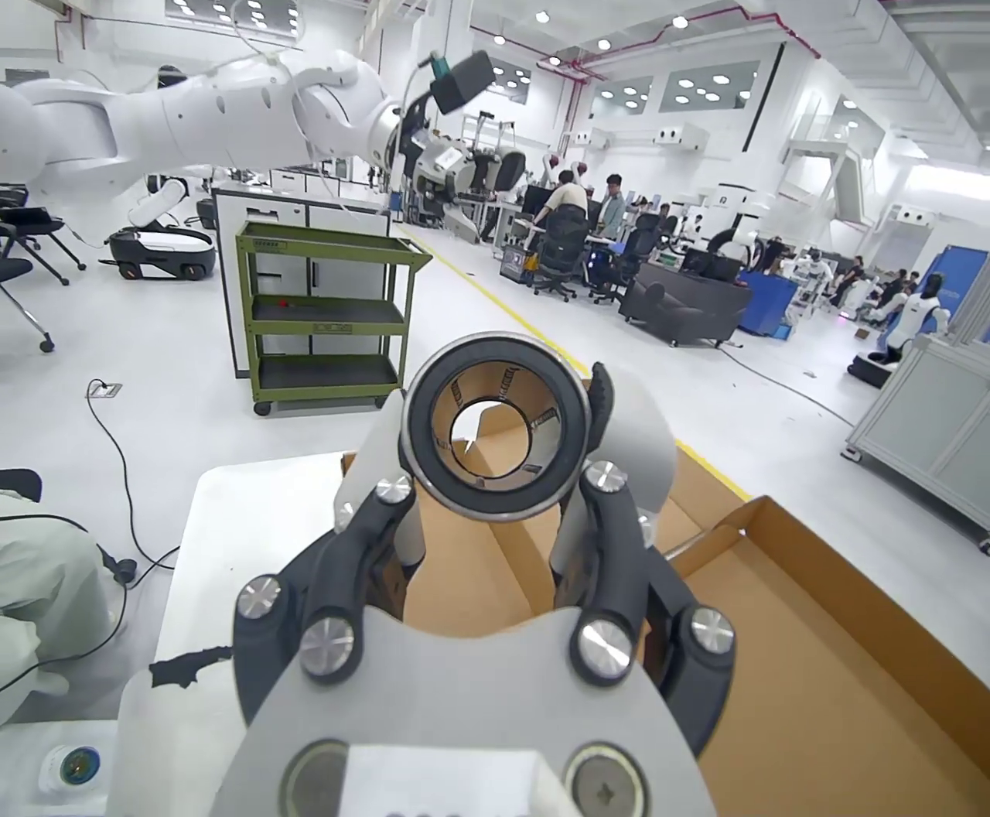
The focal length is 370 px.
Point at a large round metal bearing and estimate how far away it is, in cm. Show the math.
Location: (513, 370)
Edge pixels: (481, 520), (509, 334)
Size in pixels = sqrt((509 - 481)^2 + (520 - 334)^2) = 188 px
Real size: about 4.9 cm
Depth = focal length * real size / size in pixels = 370 * 4.9 / 188 = 9.6 cm
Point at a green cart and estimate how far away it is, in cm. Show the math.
Location: (276, 375)
Edge pixels: (332, 231), (345, 397)
Size in pixels = sqrt((345 - 332)^2 + (397 - 231)^2) = 167 px
Real size: about 70.1 cm
Depth = focal length * real size / size in pixels = 370 * 70.1 / 167 = 155.3 cm
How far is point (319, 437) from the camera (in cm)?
152.1
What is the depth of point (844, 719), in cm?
25.2
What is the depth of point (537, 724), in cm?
4.9
